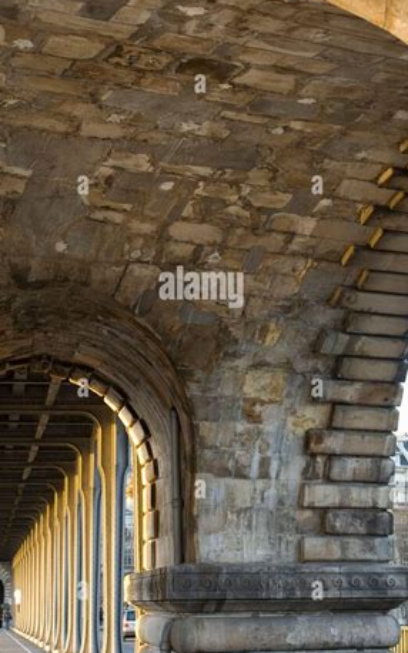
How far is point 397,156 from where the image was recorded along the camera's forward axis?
10.4 meters

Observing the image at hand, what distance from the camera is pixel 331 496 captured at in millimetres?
12344

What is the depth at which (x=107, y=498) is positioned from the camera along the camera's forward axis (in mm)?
24285

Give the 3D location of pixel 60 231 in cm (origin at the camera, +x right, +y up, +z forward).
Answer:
(-138, 91, 1092)

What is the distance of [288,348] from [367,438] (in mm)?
1367

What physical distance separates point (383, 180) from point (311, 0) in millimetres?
3081

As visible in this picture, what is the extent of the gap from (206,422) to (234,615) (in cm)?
202

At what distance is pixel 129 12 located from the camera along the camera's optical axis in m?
8.16

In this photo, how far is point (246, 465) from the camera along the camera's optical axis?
481 inches

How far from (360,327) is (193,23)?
484cm

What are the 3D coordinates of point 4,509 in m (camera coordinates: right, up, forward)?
(-8.39, -7.73, 47.87)

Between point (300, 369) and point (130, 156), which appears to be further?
point (300, 369)

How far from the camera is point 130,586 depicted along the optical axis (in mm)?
13678

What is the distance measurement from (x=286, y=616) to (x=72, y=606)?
894 inches

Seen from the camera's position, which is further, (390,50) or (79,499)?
(79,499)

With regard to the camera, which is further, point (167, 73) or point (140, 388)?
point (140, 388)

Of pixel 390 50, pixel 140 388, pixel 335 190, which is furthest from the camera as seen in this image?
pixel 140 388

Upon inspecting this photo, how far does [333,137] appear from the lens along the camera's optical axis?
10069 mm

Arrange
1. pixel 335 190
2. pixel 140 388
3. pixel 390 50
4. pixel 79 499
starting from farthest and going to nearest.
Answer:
1. pixel 79 499
2. pixel 140 388
3. pixel 335 190
4. pixel 390 50

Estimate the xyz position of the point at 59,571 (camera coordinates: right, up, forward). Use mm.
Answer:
(-5035, -8508, 39509)

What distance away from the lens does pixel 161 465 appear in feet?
43.1

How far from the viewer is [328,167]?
1052cm

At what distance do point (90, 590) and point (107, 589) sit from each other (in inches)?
137
